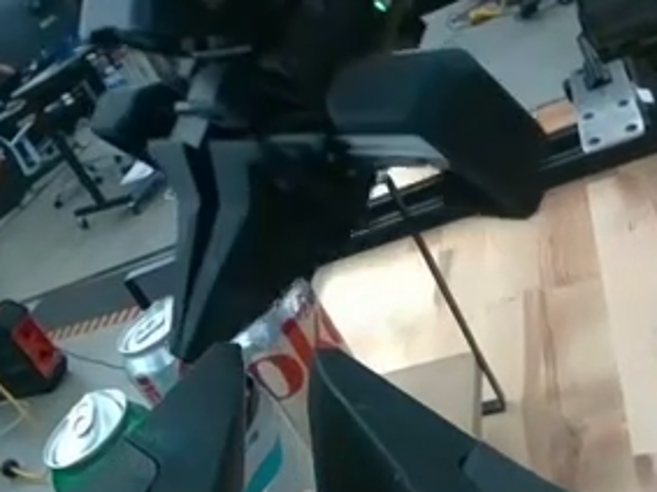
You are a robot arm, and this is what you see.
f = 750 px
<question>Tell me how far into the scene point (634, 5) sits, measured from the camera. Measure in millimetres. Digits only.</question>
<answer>604</answer>
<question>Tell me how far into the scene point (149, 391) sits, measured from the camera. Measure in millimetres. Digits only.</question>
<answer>438</answer>
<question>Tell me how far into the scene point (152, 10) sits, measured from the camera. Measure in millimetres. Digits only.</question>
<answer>209</answer>
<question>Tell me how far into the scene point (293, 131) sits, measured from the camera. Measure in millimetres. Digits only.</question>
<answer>251</answer>
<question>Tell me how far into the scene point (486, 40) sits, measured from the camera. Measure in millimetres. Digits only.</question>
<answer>3779</answer>
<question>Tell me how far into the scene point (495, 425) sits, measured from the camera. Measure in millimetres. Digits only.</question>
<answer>503</answer>
